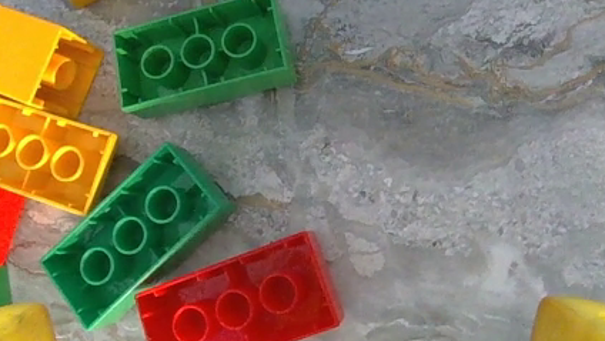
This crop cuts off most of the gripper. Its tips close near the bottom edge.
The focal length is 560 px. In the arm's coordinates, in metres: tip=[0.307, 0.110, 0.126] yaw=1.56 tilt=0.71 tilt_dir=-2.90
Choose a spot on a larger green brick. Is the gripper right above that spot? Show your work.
Larger green brick: at (224, 52)
Going straight down, the gripper lands at: (359, 289)
Gap right in the picture: about -0.044 m
Gap up in the picture: about 0.087 m
Picture right, in the arm's axes = (cos(yaw), sin(yaw)) = (cos(1.56), sin(1.56)) = (0.011, 1.000)
Picture up, in the arm's axes = (-sin(yaw), cos(yaw)) = (-1.000, 0.011)
Move = gap right * picture right + gap up * picture up = -0.044 * (0.011, 1.000) + 0.087 * (-1.000, 0.011) = (-0.087, -0.043) m
Target = tip + move = (0.307, 0.110) + (-0.087, -0.043) = (0.220, 0.067) m
Distance to move = sqrt((-0.087)^2 + (-0.043)^2) = 0.097 m
Lined up (within 0.02 m)? 0.097 >= 0.02, so no
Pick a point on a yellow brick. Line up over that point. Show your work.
Yellow brick: at (24, 59)
Going straight down, the gripper lands at: (359, 289)
Gap right in the picture: about -0.116 m
Gap up in the picture: about 0.085 m
Picture right, in the arm's axes = (cos(yaw), sin(yaw)) = (cos(1.56), sin(1.56)) = (0.011, 1.000)
Picture up, in the arm's axes = (-sin(yaw), cos(yaw)) = (-1.000, 0.011)
Move = gap right * picture right + gap up * picture up = -0.116 * (0.011, 1.000) + 0.085 * (-1.000, 0.011) = (-0.086, -0.115) m
Target = tip + move = (0.307, 0.110) + (-0.086, -0.115) = (0.221, -0.005) m
Distance to move = sqrt((-0.086)^2 + (-0.115)^2) = 0.144 m
Lined up before the move (within 0.02 m)? 0.144 >= 0.02, so no
